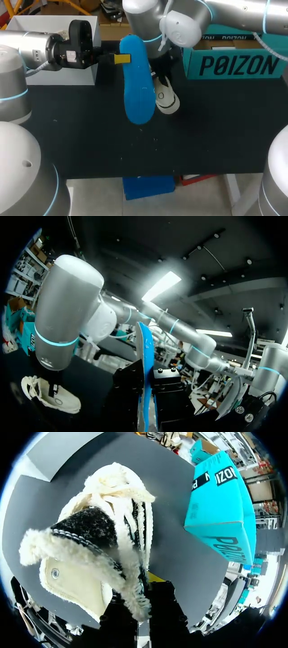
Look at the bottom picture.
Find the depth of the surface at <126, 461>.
Approx. 7.1 inches
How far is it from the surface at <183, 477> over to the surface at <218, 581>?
Approx. 18.1 inches
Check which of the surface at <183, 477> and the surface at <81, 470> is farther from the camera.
The surface at <183, 477>
